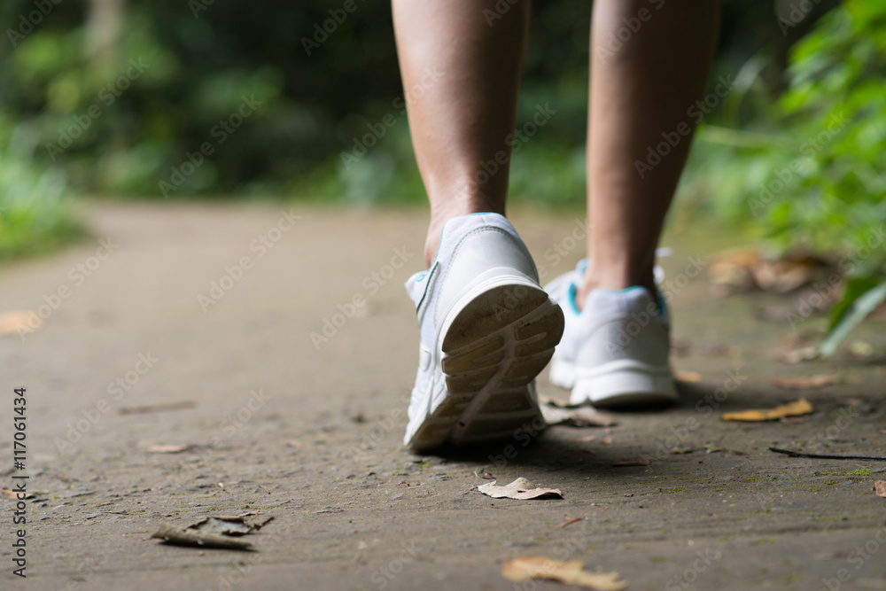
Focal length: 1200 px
> What's the biggest dimension of the small twig at (199, 539)? Use centimeters. No need to be exact.
7 centimeters.
> Can I get the width of the small twig at (199, 539)? Use centimeters. No need to be exact.
1 centimeter.
> Looking at the white sneaker at (478, 336), how wide is it? Use centimeters. No need to be exact.
10 centimeters.
> What's the biggest dimension of the brown leaf on ground at (772, 412)? Use centimeters. No need to be exact.
8 centimeters.
> ok so the brown leaf on ground at (772, 412) and the small twig at (199, 539), which one is further away from the camera in this shot
The brown leaf on ground.
> From where this photo was taken, how far away is the white sneaker at (478, 336)? Use centimeters. No need to be exact.
90 centimeters.
